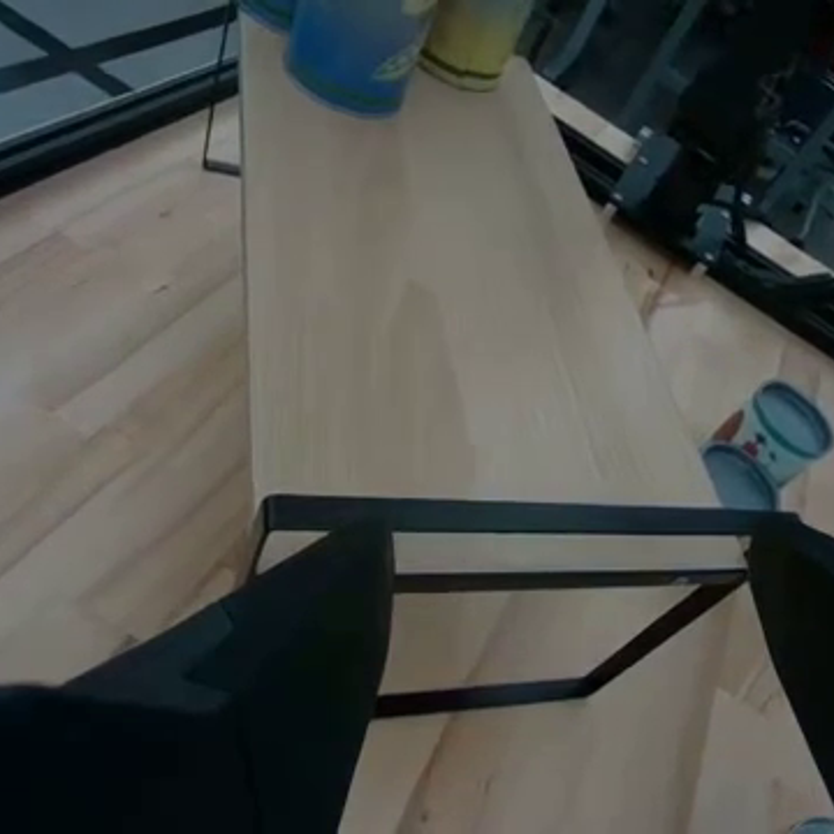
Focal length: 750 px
1. If you read the image row by row starting at the top edge, which of the blue can seen at <355, 35> or the grey-blue lid seen at <793, 418> comes up first?
the blue can
2. Should a hand pushing the blue can seen at <355, 35> toward the gripper rest on its left side, camera's view?
yes
3. Where would the grey-blue lid seen at <793, 418> land, bottom or top, once the image is given a quarter-turn counterclockwise?
top
4. Which side of the grey-blue lid seen at <793, 418> is the blue can seen at <355, 35> on, left or right?
left
